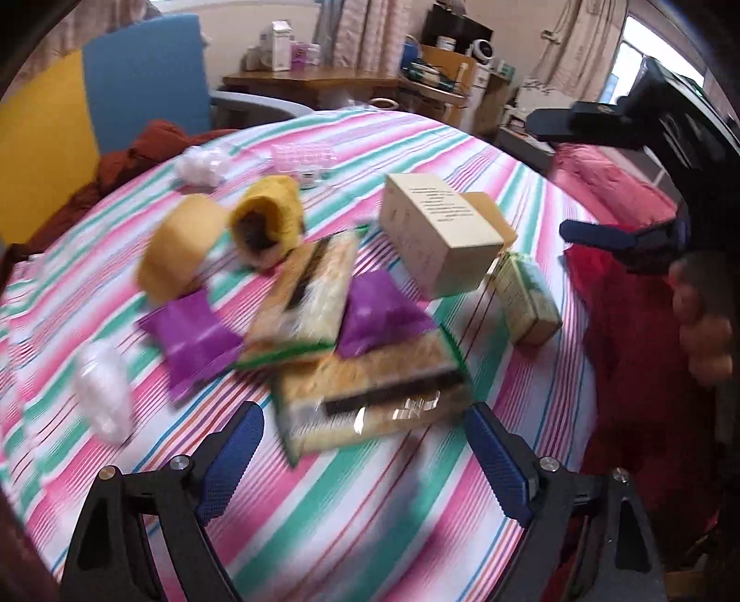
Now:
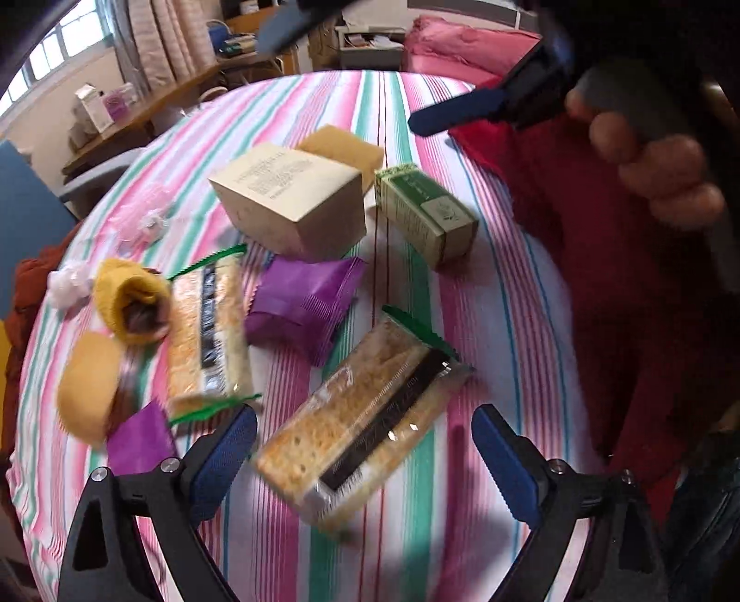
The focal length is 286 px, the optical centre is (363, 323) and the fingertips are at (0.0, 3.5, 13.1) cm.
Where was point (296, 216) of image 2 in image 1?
[452, 244]
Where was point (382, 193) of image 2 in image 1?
[503, 268]
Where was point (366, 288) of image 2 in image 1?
[460, 327]
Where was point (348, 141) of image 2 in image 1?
[495, 214]
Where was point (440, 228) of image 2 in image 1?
[536, 313]
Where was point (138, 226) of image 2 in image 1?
[295, 166]
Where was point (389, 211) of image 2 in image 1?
[500, 284]
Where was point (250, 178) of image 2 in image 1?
[423, 196]
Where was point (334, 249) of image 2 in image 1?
[454, 285]
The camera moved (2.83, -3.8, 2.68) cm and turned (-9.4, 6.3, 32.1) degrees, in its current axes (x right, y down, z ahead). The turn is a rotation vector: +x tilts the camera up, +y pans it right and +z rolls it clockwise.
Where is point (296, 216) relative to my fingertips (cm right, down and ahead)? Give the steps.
Same point in image 1: (452, 244)
Lens distortion: too large to triangulate
Depth by eye ~ 12.7 cm
Right of the camera ~ -3.2 cm
Down from the camera ~ -5.1 cm
Offset = (right, down, depth) - fingertips = (-3.2, -5.1, 12.7) - (0.0, 3.5, 13.1) = (-3.2, -8.6, -0.4) cm
Between the fingers? no
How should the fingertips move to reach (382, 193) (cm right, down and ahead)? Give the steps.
Same point in image 1: (503, 268)
Lens distortion: too large to triangulate
Depth by eye ~ 17.6 cm
Right of the camera ~ 1.2 cm
Down from the camera ~ -8.7 cm
Offset = (right, down, depth) - fingertips = (1.2, -8.7, 17.6) - (0.0, 3.5, 13.1) = (1.2, -12.2, 4.5) cm
Between the fingers? no
